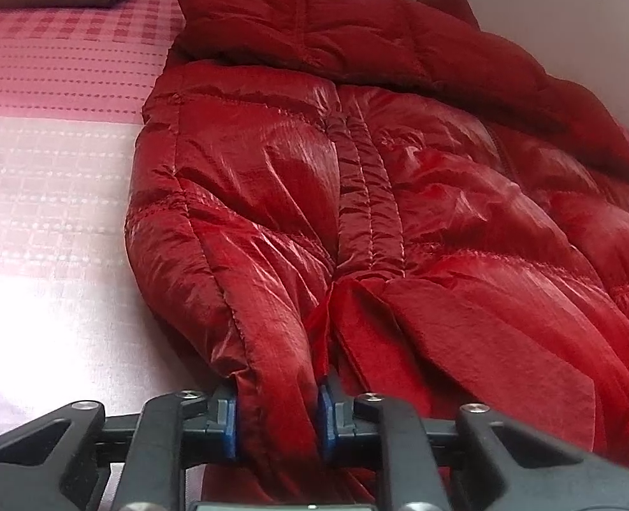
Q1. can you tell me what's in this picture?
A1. a shiny red quilted garment lies on a pink and white patterned cloth, with part of it between the dark jaws of a gripper.

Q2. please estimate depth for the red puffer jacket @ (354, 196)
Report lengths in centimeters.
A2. Approximately 22.7 cm

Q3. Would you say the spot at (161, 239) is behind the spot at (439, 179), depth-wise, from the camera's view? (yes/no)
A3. No

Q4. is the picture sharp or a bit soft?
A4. a bit soft and grainy

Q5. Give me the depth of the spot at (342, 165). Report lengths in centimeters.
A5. Approximately 24.5 cm

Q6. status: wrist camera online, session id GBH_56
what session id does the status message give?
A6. the session id is GBH_56.

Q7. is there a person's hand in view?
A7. no, none visible

